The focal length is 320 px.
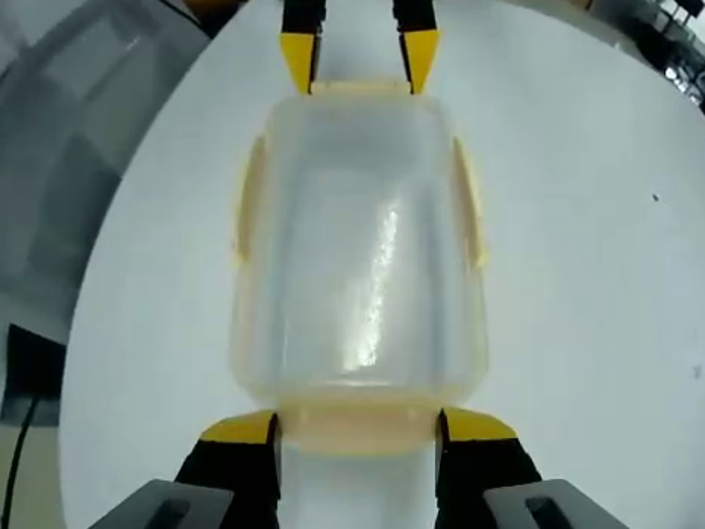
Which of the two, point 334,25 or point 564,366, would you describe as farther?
point 334,25

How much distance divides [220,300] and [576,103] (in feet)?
1.52

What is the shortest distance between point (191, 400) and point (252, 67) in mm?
344

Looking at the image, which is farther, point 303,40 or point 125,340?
point 125,340

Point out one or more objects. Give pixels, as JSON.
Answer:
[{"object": "grey mesh chair", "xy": [17, 190]}, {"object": "clear plastic food container", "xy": [358, 250]}]

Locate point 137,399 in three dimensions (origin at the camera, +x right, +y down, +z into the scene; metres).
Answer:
(-0.155, 0.098, 0.178)

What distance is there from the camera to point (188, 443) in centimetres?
17.0

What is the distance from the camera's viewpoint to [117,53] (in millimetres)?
250

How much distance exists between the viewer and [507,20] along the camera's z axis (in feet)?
1.30

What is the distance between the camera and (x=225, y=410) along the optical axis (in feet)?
0.59

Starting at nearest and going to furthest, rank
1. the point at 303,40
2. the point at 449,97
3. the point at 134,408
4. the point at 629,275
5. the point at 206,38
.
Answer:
the point at 303,40, the point at 134,408, the point at 629,275, the point at 449,97, the point at 206,38

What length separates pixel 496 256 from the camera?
0.22 m

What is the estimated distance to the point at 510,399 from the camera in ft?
0.60

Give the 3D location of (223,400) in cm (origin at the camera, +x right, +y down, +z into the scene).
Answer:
(-8.3, 8.8, 18.2)

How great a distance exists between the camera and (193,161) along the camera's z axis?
0.834 feet

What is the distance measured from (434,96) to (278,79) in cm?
16.6

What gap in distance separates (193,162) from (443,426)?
0.28 m

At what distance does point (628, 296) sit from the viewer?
20.9 cm
